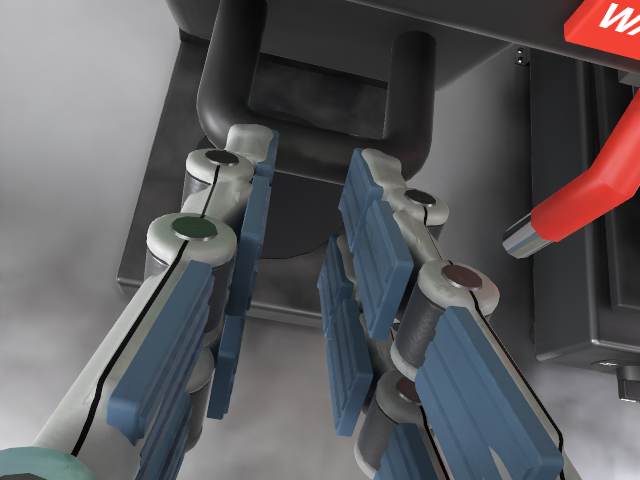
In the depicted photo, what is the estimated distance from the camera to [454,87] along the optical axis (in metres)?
0.604

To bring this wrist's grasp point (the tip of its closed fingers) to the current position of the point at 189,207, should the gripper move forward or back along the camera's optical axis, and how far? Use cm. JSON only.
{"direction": "back", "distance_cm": 3.6}

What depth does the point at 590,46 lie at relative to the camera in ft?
0.441

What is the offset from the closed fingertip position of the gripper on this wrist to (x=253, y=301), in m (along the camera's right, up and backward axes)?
(-0.047, -0.047, -0.291)

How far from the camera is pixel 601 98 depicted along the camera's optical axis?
1.618 ft

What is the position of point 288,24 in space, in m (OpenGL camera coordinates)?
(-0.012, 0.081, -0.210)

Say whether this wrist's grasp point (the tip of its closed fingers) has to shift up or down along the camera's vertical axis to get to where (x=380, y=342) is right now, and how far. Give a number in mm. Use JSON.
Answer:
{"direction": "down", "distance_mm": 22}

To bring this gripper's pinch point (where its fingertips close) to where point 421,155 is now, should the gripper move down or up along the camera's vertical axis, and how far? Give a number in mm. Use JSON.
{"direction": "up", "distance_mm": 28}

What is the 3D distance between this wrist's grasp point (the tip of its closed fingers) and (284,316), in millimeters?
312

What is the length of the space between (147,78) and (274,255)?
22.6 centimetres

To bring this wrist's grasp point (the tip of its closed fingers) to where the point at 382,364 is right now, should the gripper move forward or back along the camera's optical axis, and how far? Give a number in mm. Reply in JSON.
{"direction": "back", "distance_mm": 25}

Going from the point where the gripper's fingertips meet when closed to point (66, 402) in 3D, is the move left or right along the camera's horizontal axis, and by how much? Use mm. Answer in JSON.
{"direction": "left", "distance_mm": 24}

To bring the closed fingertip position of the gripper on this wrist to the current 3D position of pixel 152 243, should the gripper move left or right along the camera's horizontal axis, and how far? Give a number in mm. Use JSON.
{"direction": "left", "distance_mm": 22}

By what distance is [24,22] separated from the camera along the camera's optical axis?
20.81 inches

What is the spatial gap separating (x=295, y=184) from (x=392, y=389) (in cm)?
37.5

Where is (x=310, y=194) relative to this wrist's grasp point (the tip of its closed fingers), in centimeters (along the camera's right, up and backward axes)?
(-0.3, 4.1, -32.9)

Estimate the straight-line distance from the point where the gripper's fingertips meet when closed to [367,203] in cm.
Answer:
2.4

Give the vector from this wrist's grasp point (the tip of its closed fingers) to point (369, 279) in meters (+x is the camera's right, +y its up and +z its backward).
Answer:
(0.016, -0.007, 0.032)

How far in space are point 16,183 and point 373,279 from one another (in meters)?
0.453

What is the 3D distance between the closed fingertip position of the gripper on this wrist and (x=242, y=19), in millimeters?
78
